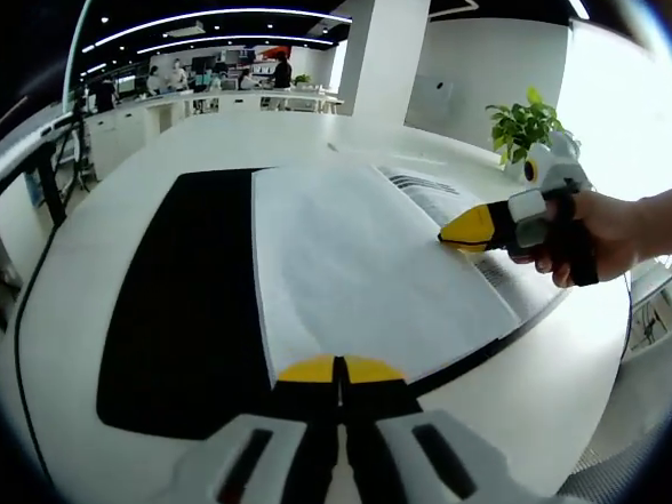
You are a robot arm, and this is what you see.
Checking: how far is the point at (x=439, y=394) from my camera right now in centimetres? Leave out the unit.
11.3

Checking: how far is the point at (x=228, y=74) from my camera right now in centimetres? Leave out the unit.
339.1

Checking: how far is the point at (x=285, y=121) from my camera right now in centimetres? Leave out the unit.
64.6

Checking: how far is the point at (x=352, y=256) from my camera right now in centimetres? Leave out the unit.
19.1

Checking: how far is the point at (x=511, y=230) from my camera right now in centimetres? Leave out the unit.
16.2

